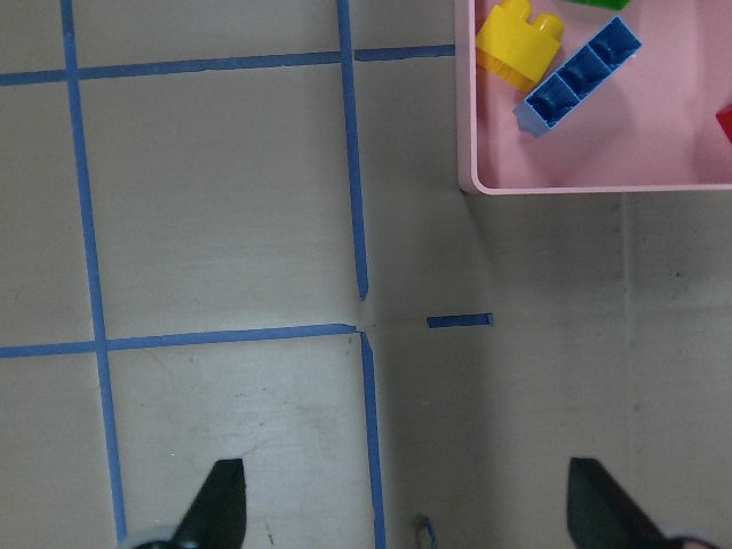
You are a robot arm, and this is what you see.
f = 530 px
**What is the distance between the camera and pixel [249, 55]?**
46.3 centimetres.

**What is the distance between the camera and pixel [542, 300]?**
48.0 centimetres.

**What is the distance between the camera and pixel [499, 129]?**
46.7 centimetres.

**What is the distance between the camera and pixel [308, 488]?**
49.1 centimetres.

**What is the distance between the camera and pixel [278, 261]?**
47.6 centimetres.

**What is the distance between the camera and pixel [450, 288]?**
47.9 centimetres.

